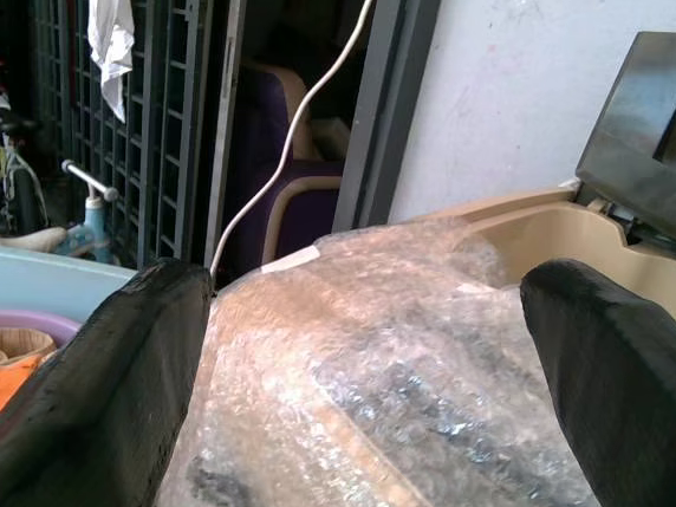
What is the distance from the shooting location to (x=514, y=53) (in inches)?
25.92

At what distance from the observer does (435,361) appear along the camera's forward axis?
0.630 feet

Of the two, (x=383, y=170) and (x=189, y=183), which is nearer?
(x=383, y=170)

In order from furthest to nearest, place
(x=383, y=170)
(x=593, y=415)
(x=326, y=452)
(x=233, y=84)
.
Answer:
(x=233, y=84), (x=383, y=170), (x=326, y=452), (x=593, y=415)

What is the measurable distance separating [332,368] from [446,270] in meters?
0.10

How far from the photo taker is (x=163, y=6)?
119.8cm

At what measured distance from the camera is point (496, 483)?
0.536 feet

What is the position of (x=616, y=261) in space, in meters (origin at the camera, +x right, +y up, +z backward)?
(0.247, -0.007, -0.427)

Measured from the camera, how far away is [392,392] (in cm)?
18.3

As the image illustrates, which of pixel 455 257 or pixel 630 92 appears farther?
pixel 630 92

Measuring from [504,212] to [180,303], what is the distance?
357 mm

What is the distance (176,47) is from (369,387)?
4.268 ft

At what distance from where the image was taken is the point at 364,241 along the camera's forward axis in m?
0.29

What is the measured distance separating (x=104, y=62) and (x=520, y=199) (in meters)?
1.18

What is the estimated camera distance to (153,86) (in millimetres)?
1284

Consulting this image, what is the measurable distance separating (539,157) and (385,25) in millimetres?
303

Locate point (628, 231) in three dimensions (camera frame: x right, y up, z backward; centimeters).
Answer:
(26.2, 2.0, -43.4)

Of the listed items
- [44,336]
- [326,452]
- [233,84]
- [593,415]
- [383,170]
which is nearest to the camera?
[593,415]

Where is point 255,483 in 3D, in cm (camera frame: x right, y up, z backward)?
(-3.3, -9.2, -19.1)

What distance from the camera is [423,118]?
79.1 centimetres

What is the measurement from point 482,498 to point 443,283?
10.9 cm

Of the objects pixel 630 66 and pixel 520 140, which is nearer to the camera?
pixel 630 66

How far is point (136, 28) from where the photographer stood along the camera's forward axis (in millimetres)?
1254
